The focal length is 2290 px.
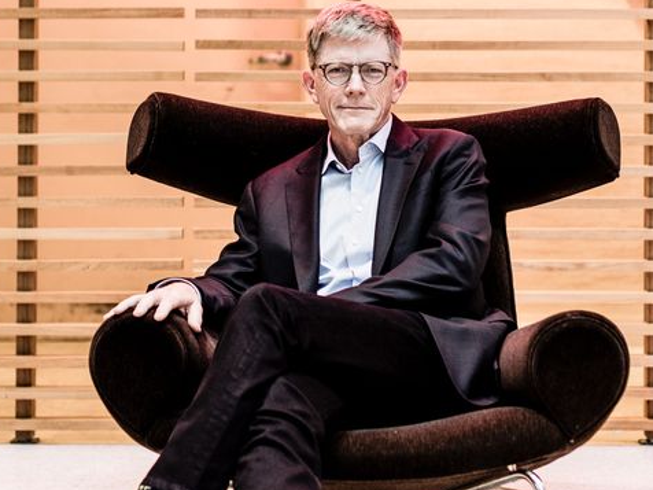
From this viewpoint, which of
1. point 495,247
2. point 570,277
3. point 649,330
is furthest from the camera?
point 570,277

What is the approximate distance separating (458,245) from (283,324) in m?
0.79

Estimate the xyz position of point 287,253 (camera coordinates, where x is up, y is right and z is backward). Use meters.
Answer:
(-0.02, -0.10, -5.78)

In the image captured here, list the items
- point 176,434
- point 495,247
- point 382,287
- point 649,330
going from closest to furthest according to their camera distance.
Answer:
1. point 176,434
2. point 382,287
3. point 495,247
4. point 649,330

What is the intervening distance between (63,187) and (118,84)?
2.48 feet

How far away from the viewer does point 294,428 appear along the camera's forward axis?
14.5 feet

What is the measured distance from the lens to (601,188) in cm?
1254

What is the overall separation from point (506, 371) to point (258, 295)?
636 mm

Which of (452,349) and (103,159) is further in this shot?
(103,159)

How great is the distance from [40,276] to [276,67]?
6.85 ft

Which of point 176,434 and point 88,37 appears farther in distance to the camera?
point 88,37

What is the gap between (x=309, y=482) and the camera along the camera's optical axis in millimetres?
4281

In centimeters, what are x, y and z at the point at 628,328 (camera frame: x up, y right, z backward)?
(-32, 116, -879)

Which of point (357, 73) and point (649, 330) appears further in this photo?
point (649, 330)

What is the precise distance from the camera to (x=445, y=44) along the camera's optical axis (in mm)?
9068

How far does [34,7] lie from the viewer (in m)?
9.01

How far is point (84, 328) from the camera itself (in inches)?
343

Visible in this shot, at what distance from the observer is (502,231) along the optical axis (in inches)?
247

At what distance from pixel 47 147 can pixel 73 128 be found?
27.3 inches

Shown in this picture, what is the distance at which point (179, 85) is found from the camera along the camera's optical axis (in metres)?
9.09

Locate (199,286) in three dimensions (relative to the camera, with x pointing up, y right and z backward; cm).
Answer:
(-10, -29, -532)

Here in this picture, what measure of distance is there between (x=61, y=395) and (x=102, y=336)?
397 cm

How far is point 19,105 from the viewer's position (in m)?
8.95
